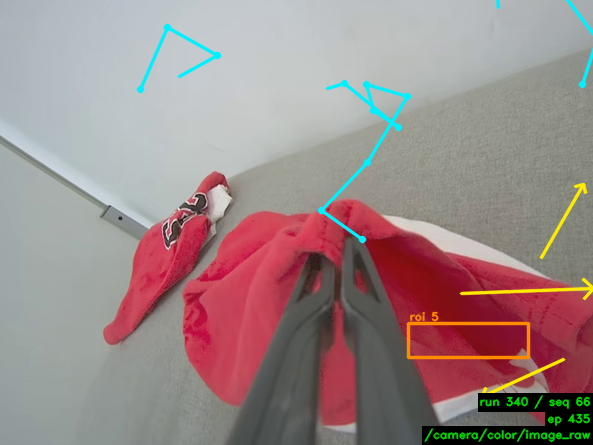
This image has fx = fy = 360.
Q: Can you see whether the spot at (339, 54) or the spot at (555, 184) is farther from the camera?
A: The spot at (339, 54)
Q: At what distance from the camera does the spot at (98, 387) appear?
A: 52.3cm
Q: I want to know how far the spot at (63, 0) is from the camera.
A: 61.6cm
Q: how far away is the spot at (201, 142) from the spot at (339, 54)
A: 39.1cm
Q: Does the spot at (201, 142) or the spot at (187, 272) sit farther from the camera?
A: The spot at (201, 142)
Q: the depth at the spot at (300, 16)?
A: 47.8cm
